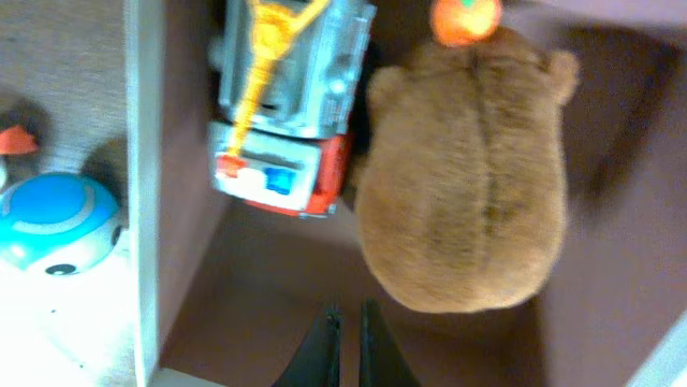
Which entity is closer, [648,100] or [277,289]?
[648,100]

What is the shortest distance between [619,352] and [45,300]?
14.31 inches

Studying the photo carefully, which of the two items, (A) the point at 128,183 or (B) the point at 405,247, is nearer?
(B) the point at 405,247

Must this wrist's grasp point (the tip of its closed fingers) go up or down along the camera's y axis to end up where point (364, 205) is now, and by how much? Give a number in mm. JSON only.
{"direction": "up", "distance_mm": 30}

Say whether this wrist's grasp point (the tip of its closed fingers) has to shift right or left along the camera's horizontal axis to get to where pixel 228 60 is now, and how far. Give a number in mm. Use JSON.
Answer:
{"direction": "left", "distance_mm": 36}

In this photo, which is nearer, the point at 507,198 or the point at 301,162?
the point at 507,198

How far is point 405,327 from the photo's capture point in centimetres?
22.4

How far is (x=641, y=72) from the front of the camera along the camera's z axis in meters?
0.161

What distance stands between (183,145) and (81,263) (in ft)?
0.389

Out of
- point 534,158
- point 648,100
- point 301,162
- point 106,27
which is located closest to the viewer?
point 534,158

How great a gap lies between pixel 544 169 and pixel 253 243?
0.559ft

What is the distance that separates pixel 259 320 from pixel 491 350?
0.143m

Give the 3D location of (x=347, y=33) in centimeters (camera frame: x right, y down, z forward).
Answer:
(0.2, -5.4, 11.9)

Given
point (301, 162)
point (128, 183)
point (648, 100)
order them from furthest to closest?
point (128, 183), point (648, 100), point (301, 162)

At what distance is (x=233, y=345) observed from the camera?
18.3cm

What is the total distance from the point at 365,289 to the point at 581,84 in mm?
162

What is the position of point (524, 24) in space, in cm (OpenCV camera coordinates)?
(8.4, -7.7, 15.8)

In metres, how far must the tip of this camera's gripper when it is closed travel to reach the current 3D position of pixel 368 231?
0.036

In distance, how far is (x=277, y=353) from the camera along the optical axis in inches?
7.23

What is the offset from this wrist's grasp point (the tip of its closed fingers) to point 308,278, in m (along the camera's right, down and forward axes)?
(-0.020, 0.021, 0.131)

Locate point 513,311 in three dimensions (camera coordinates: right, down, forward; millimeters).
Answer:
(104, 71, 208)

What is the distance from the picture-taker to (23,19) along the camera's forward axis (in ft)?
0.629

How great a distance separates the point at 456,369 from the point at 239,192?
6.12 inches

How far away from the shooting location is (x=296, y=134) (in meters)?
0.124

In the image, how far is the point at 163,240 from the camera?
0.455 ft

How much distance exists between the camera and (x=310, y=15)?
0.105 metres

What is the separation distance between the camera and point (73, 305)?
267mm
